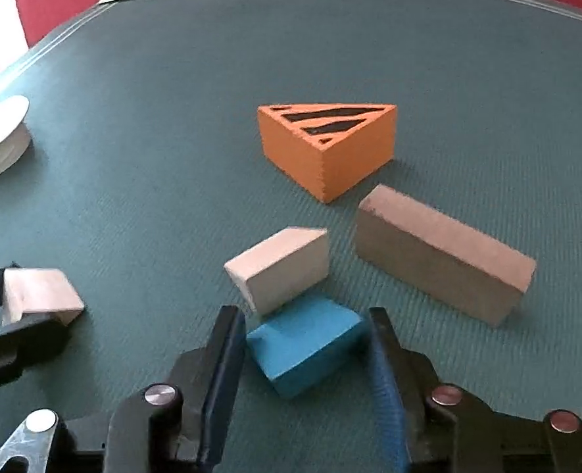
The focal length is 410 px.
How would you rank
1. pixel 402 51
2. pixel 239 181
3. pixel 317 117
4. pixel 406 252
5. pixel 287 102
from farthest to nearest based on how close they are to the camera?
pixel 402 51, pixel 287 102, pixel 239 181, pixel 317 117, pixel 406 252

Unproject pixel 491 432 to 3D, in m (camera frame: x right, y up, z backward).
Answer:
(0.038, -0.038, -0.065)

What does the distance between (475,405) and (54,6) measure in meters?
0.853

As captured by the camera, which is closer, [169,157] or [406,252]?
[406,252]

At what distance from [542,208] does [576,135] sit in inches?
2.78

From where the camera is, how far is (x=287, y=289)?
129 millimetres

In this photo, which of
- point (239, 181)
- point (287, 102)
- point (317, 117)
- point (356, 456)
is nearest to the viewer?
point (356, 456)

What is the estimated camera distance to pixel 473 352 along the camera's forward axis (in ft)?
0.401

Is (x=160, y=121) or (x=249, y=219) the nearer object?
(x=249, y=219)

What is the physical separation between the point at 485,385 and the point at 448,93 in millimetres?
165

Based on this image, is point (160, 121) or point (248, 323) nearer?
point (248, 323)

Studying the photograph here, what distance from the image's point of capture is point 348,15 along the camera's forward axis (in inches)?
11.35

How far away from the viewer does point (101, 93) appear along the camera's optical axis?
251mm

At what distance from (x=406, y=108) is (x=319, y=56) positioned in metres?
0.078

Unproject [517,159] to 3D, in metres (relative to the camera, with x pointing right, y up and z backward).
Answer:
(0.111, 0.037, -0.175)

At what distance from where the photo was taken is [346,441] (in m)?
0.110

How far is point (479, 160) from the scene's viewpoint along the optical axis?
0.177m

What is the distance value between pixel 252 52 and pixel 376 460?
0.825 ft

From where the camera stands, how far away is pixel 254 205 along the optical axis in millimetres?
171

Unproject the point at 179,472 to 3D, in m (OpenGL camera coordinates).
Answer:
(-0.022, -0.046, -0.067)

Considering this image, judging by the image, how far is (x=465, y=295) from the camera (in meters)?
0.122

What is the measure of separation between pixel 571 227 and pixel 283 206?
12.8 centimetres

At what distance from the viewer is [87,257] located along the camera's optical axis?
0.162m
